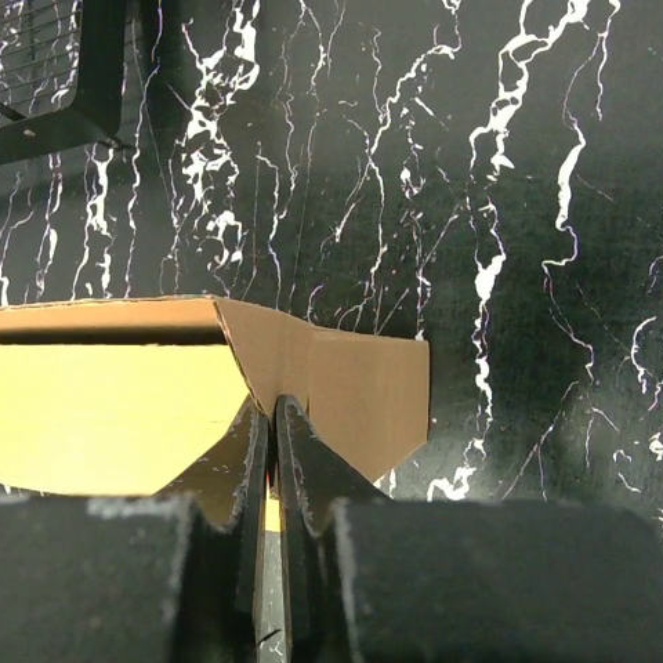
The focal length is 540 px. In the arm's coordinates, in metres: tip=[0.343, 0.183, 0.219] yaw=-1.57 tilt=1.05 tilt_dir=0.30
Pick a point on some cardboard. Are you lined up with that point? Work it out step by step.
Cardboard: pixel (73, 397)
Going straight down, the gripper lands at: (347, 403)
Error right in the image ~ -0.094 m
Error up in the image ~ 0.004 m
Image right, in the arm's axes = (cos(yaw), sin(yaw)) = (cos(-1.57), sin(-1.57)) = (0.001, -1.000)
Image up, in the arm's axes = (-sin(yaw), cos(yaw)) = (1.000, 0.001)
Move = error right * image right + error up * image up = -0.094 * (0.001, -1.000) + 0.004 * (1.000, 0.001) = (0.004, 0.094) m
Goal = tip + move = (0.343, 0.183) + (0.004, 0.094) = (0.347, 0.277) m
Length of the move = sqrt(0.004**2 + 0.094**2) = 0.094 m
Lined up (within 0.02 m)? 0.094 >= 0.02, so no
